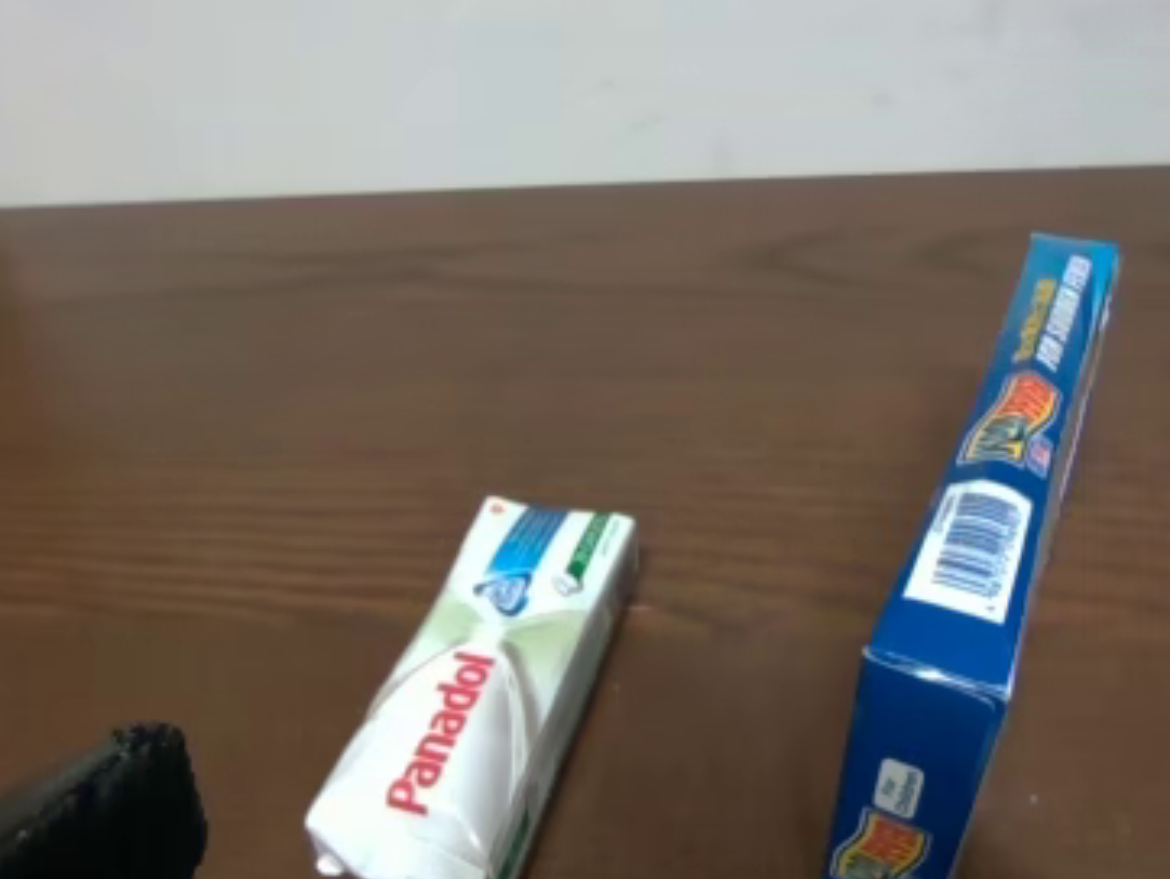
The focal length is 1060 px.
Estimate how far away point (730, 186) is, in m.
0.61
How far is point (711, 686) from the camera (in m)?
0.31
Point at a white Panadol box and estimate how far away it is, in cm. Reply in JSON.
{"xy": [478, 705], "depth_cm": 27.4}
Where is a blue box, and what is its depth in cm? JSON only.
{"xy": [983, 591], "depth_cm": 19.2}
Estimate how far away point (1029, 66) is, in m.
0.56
